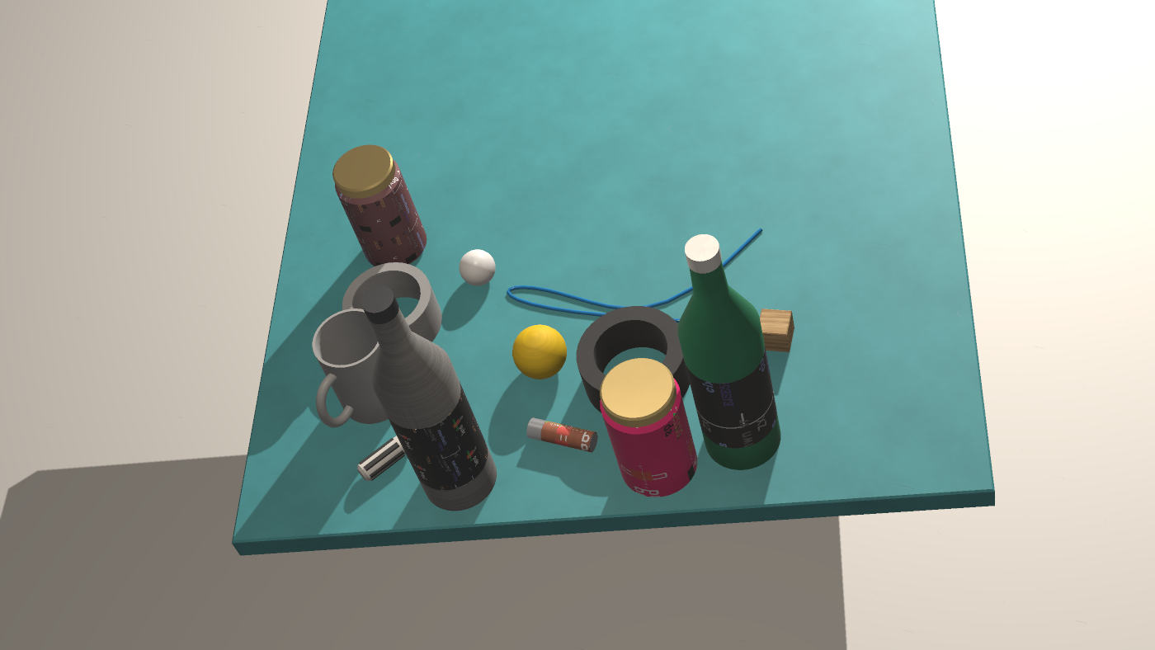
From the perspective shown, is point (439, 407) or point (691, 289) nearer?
point (439, 407)

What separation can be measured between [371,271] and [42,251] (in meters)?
1.479

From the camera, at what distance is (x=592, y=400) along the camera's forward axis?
1.795 metres

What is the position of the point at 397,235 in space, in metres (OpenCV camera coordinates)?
(-0.197, -0.098, 1.925)

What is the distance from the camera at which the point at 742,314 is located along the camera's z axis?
1.573 metres

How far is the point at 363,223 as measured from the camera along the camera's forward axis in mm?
1904

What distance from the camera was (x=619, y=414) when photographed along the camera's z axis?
1.625 metres

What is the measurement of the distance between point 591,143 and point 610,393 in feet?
1.557

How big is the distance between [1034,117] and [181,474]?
151.6 cm

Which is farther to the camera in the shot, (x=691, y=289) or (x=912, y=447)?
(x=691, y=289)

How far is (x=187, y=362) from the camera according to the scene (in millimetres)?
2962

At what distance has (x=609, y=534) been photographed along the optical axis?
8.543 feet

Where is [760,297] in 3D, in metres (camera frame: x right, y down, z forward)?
(0.192, -0.029, 1.850)

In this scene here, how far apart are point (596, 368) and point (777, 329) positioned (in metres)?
0.187

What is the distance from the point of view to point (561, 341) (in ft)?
5.954

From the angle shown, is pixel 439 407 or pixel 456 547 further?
pixel 456 547

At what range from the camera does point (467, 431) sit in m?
1.687
